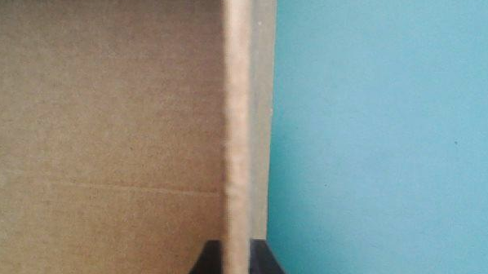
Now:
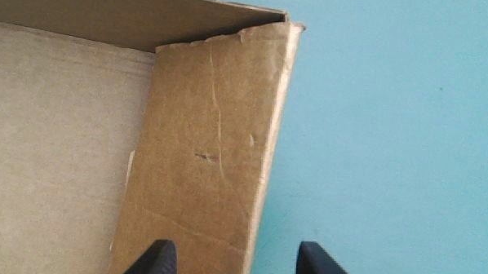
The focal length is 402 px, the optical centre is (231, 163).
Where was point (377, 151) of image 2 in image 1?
[401, 200]
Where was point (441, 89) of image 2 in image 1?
[461, 144]
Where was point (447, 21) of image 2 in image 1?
[464, 83]
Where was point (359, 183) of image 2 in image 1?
[384, 229]
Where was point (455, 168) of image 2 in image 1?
[481, 218]
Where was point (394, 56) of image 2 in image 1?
[413, 115]
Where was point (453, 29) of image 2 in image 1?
[470, 90]
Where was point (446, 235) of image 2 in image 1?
out of view
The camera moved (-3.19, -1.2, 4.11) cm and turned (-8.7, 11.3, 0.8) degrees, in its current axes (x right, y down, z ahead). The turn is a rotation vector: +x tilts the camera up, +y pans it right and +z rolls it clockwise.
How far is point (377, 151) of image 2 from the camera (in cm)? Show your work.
Match in image 1: (401, 200)
Lens distortion: small
With the camera's turn undone = (401, 200) rotated by (8.7, -11.3, -0.8) degrees = (313, 137)
Parallax in x = 313 - 377 = -64 px
Pixels from centre = 313 - 231 = 82 px
Depth = (focal length * move right - pixels from centre * move ahead) / parallax = (402 * (-3.19) - 82 * 4.11) / (-64) = (-1282.38 - 337.02) / (-64) = -1619.4 / (-64) = 25.3 cm
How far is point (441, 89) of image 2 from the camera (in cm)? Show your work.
Match in image 1: (461, 144)
Lens distortion: small
With the camera's turn undone = (461, 144) rotated by (8.7, -11.3, -0.8) degrees = (368, 84)
Parallax in x = 368 - 441 = -73 px
Pixels from centre = 368 - 231 = 137 px
Depth = (focal length * move right - pixels from centre * move ahead) / parallax = (402 * (-3.19) - 137 * 4.11) / (-73) = (-1282.38 - 563.07) / (-73) = -1845.45 / (-73) = 25.3 cm
